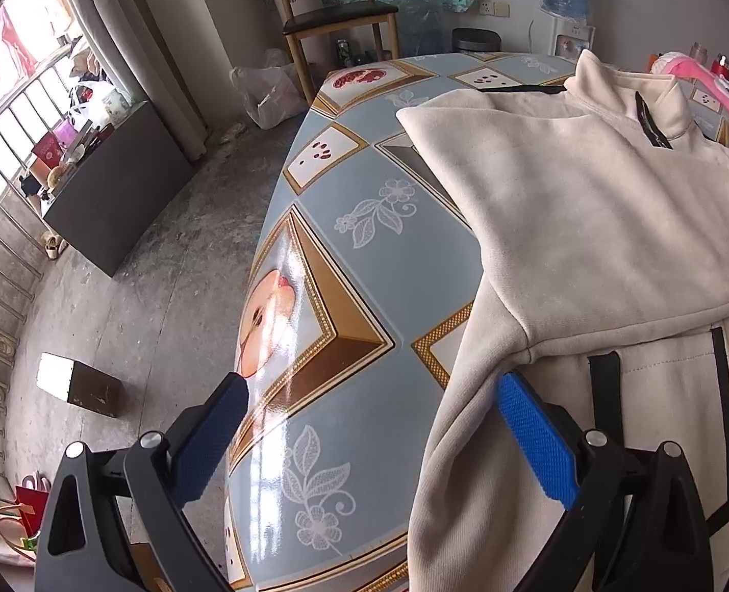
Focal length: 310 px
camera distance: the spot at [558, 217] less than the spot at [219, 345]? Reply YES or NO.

YES

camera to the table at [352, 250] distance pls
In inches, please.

7.0 in

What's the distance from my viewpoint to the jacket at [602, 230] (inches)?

5.7 in

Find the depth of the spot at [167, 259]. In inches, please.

35.2 in

